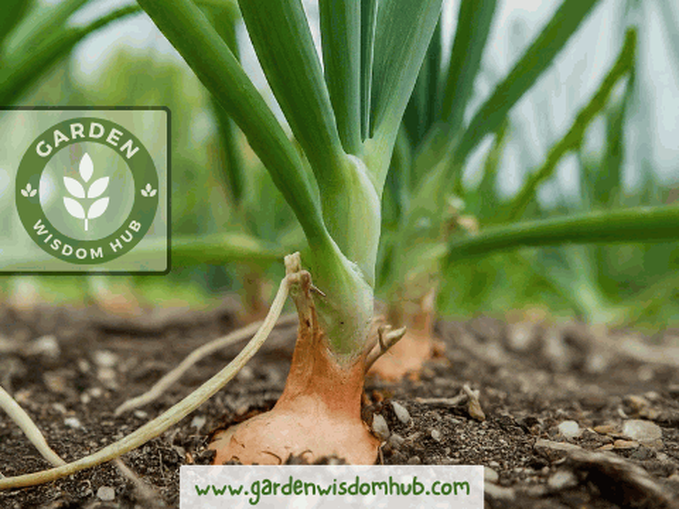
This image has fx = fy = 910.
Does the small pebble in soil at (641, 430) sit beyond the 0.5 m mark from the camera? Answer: No.
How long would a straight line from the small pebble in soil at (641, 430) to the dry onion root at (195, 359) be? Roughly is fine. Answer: 0.17 m.
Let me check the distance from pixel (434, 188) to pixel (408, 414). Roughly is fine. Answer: 0.13 m.
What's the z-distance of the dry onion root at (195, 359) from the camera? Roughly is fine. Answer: 0.33 m.
